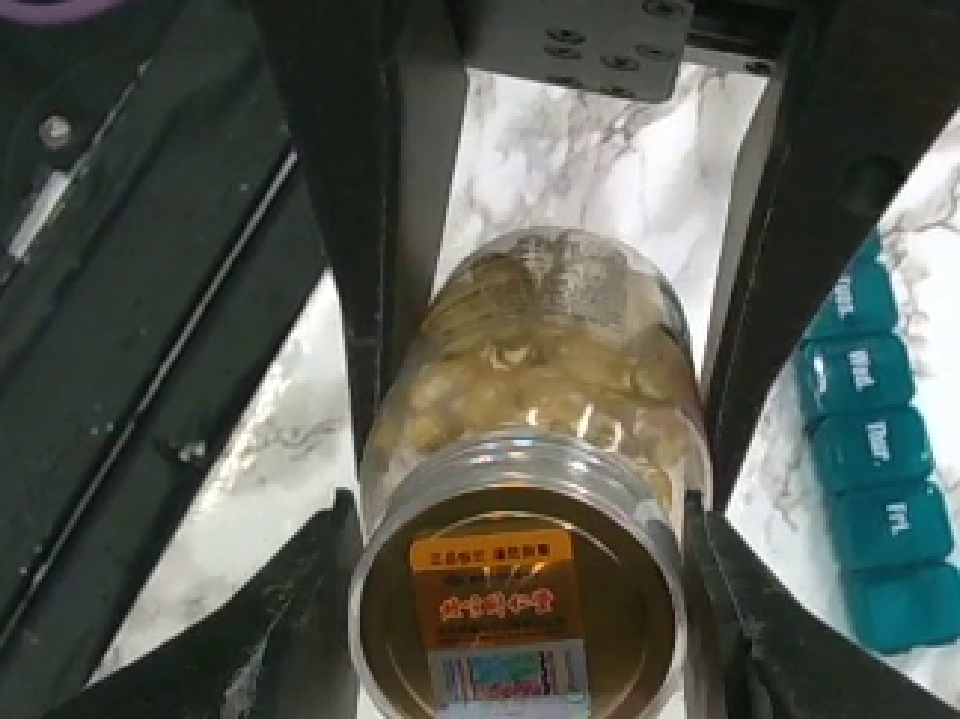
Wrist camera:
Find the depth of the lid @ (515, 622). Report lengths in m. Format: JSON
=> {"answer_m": 0.136}
